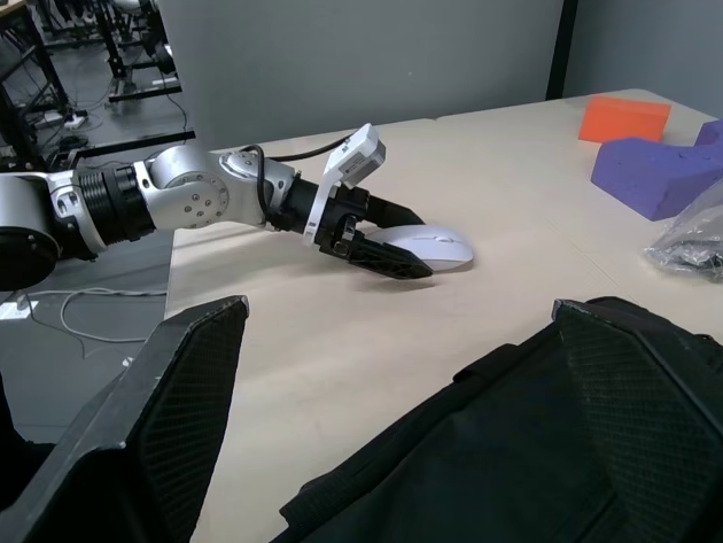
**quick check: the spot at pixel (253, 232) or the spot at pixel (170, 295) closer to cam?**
the spot at pixel (170, 295)

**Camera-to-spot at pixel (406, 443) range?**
approx. 9.4 in

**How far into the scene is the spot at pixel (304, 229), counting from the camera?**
approx. 15.4 in

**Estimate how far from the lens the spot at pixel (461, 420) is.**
approx. 9.6 in

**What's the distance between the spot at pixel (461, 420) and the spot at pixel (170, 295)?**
approx. 10.6 in

